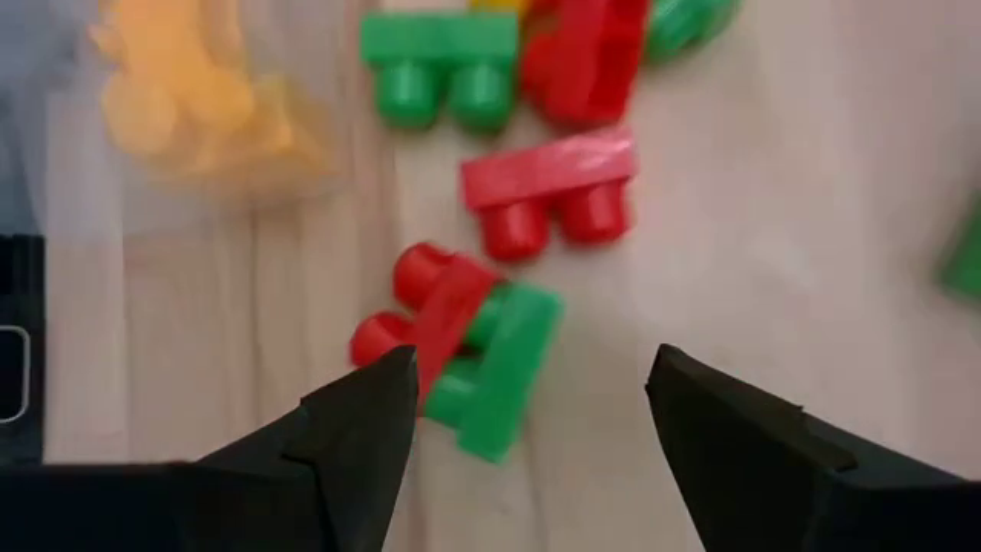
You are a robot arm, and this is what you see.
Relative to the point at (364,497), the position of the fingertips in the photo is higher.
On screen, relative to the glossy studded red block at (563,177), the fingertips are lower.
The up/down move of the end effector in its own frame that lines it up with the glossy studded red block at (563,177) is 0.027 m up.
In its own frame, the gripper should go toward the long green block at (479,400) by 0.015 m to the left and 0.045 m down.
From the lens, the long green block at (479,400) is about 0.173 m away.
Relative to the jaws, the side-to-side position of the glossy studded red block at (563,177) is 0.015 m to the right.
